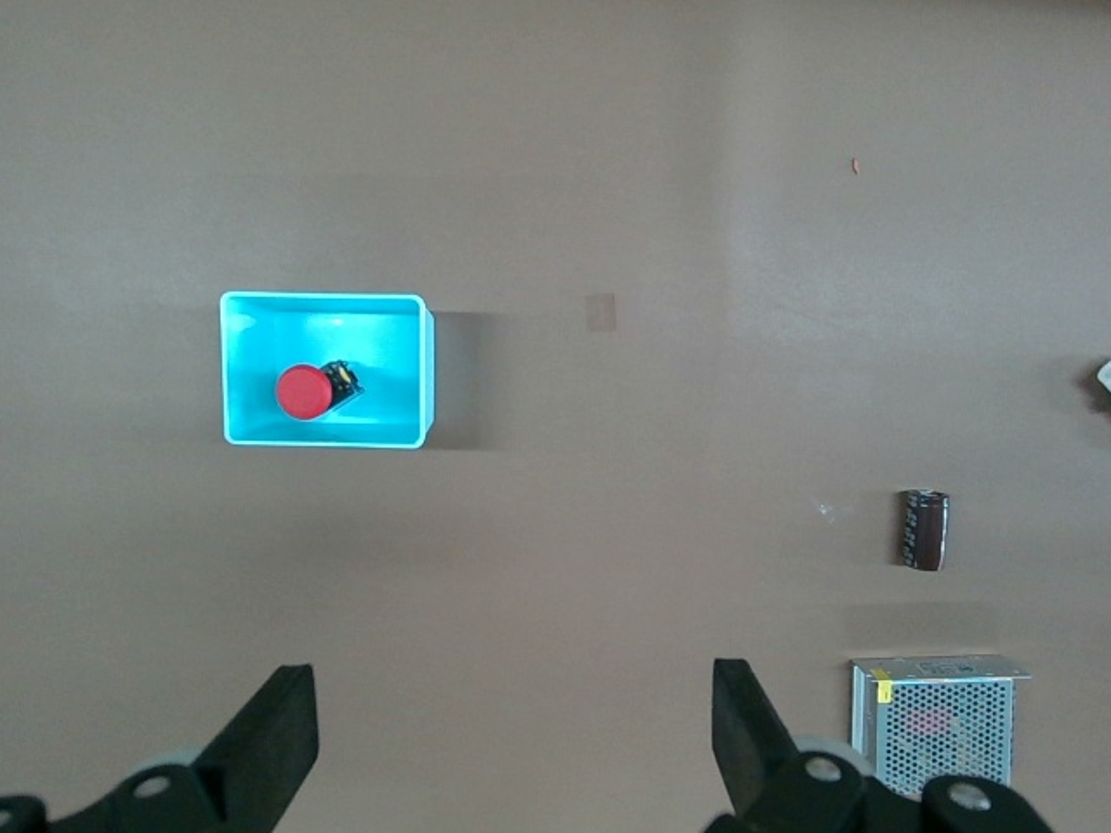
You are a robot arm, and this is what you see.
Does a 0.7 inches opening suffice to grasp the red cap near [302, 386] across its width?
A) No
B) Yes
A
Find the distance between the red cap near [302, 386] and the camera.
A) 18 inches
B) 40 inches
A
